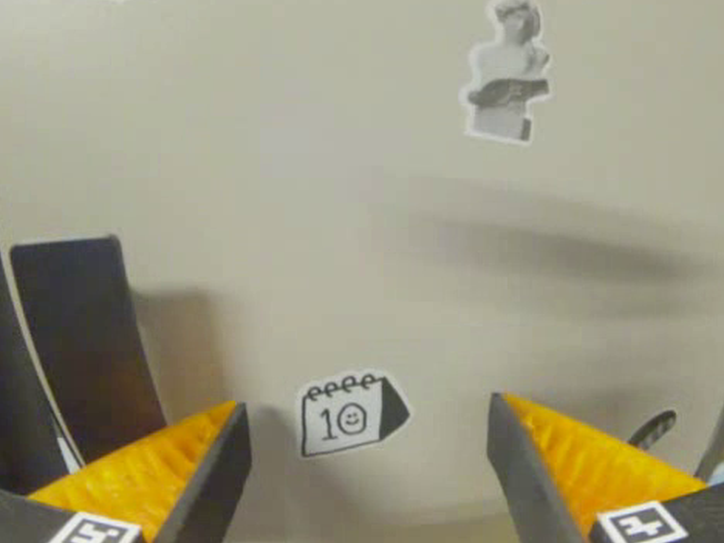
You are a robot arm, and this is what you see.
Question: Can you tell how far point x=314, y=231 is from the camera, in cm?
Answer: 13.9 cm

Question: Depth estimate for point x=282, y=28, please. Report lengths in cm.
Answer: 12.0 cm

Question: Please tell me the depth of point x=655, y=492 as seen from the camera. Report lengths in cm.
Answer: 8.6 cm

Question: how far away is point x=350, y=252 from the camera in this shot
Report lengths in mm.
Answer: 144 mm

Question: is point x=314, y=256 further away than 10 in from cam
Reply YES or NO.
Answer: NO

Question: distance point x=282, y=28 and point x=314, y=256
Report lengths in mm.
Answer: 73 mm

